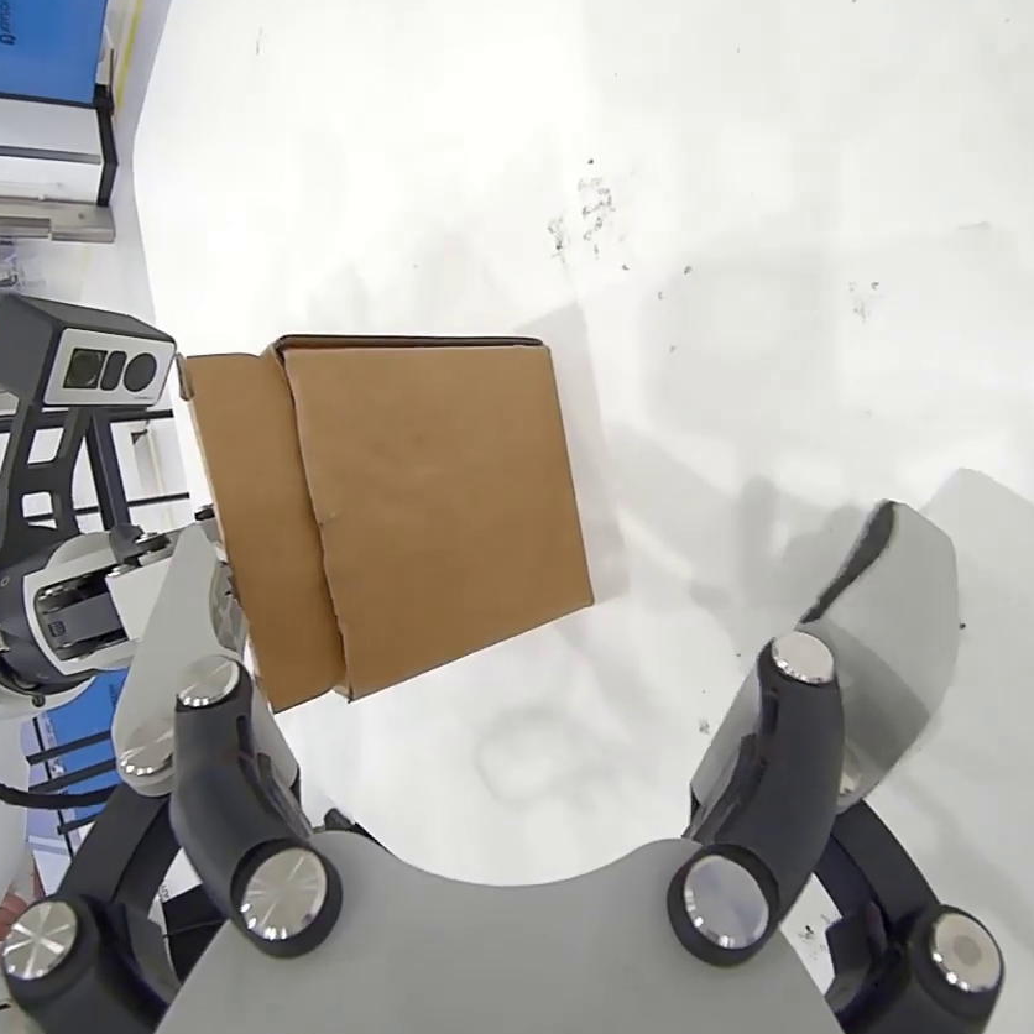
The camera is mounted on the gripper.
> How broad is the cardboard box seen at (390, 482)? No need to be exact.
9 cm
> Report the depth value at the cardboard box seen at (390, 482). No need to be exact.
14 cm
